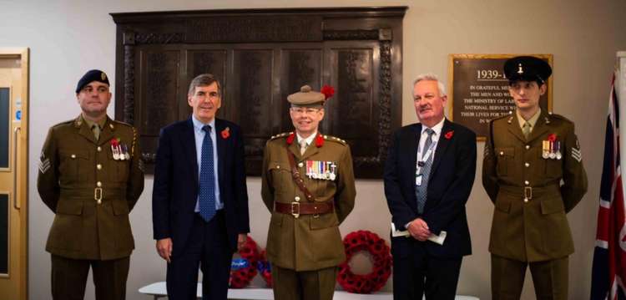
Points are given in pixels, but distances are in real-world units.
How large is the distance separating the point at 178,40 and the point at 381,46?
5.48 ft

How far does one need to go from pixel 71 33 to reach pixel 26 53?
1.42ft

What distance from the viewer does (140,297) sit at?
4531mm

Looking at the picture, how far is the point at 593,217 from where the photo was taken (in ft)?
13.4

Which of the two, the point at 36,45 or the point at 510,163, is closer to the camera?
the point at 510,163

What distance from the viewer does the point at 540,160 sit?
288 cm

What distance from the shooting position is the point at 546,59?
13.3ft

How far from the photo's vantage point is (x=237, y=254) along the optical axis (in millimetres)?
4305

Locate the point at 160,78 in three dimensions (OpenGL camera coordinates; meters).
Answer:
(-1.27, 0.60, -4.42)

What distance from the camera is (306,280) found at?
8.95 ft

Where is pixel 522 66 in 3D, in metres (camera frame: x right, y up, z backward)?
(1.14, 0.45, -2.88)

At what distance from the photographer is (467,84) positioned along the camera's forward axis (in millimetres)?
4137

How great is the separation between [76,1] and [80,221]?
245cm

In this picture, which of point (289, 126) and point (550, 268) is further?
point (289, 126)

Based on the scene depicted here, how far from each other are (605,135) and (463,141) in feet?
5.69

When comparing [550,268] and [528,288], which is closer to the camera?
[550,268]

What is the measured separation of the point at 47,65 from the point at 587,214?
15.1 ft

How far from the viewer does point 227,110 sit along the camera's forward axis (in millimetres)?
4336

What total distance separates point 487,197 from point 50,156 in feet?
10.2

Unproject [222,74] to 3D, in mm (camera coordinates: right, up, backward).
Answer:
(-741, 614, -4344)

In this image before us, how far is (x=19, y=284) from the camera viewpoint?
15.1 feet
